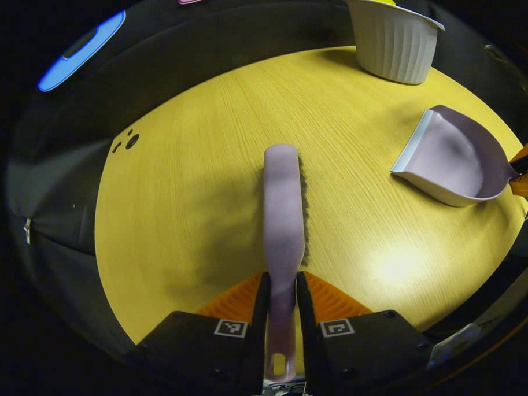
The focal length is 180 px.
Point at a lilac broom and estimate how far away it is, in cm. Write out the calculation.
Location: (283, 211)
Opposite edges: (266, 263), (301, 263)
Size in the image = 301 - 266 = 35 px
Real size: about 2.6 cm
Distance from the camera = focal length * real size / size in the image = 180 * 2.6 / 35 = 13.4 cm
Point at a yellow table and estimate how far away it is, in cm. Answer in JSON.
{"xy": [185, 199], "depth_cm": 23.6}
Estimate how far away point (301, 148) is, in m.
0.237
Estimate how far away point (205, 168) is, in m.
0.253
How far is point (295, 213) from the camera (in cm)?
14.3
